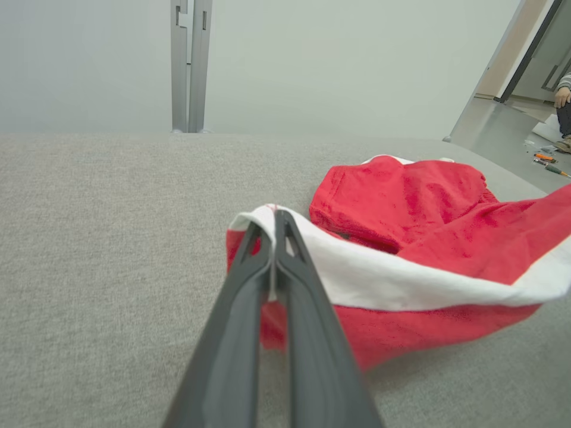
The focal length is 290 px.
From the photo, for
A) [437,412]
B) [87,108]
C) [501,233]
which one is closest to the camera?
[437,412]

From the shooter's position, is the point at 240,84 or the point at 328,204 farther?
the point at 240,84

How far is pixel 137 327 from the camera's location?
6.70 inches

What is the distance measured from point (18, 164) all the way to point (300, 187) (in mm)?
289

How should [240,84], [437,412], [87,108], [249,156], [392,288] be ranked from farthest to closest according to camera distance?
[240,84]
[87,108]
[249,156]
[437,412]
[392,288]

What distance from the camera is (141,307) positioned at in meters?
0.179

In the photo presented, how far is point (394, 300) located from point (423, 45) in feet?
3.118

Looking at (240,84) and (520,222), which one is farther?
(240,84)

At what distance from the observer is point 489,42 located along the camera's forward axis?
94.3cm

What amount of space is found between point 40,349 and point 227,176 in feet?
0.710

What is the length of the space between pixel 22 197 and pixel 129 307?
15.2 cm

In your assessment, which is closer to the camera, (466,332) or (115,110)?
(466,332)

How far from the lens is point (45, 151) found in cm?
29.0

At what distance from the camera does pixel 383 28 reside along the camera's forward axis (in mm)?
760

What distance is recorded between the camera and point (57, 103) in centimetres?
54.9

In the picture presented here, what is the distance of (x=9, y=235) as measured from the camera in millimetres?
193

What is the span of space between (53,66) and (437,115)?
112.9 centimetres

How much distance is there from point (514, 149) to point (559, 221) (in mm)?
2835

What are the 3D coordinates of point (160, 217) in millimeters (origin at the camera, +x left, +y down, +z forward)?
(107, 3, 242)

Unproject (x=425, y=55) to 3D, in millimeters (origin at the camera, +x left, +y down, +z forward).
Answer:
(-415, -472, 868)

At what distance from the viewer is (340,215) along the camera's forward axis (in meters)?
0.261

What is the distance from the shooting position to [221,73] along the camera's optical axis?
25.87 inches

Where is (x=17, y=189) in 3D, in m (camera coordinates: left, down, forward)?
(0.235, -0.021, 0.231)
